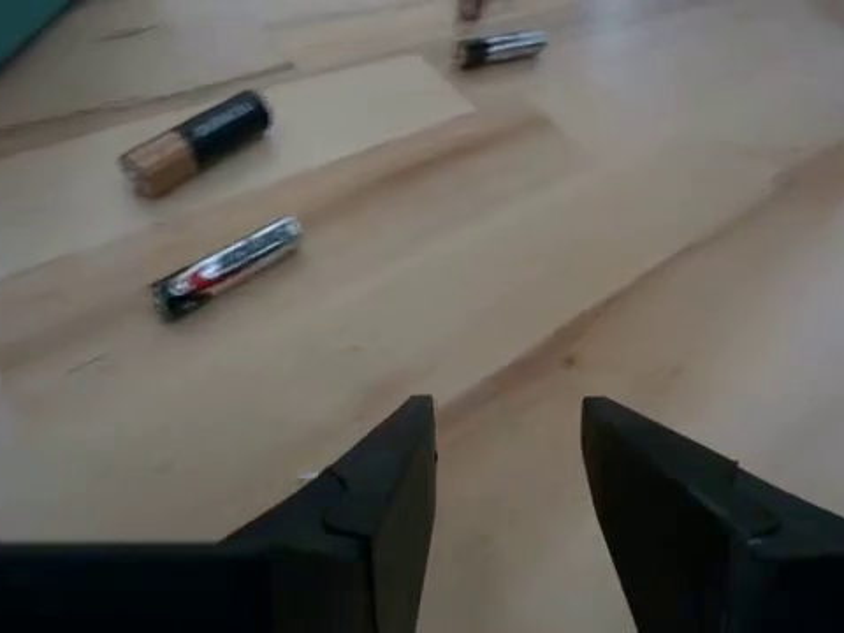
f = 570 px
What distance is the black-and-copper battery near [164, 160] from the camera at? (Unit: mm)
168mm.

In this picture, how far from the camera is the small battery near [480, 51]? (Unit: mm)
237mm.

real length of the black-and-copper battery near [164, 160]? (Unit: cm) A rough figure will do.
5cm.

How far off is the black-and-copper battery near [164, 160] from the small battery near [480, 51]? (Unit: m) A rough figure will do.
0.14m.

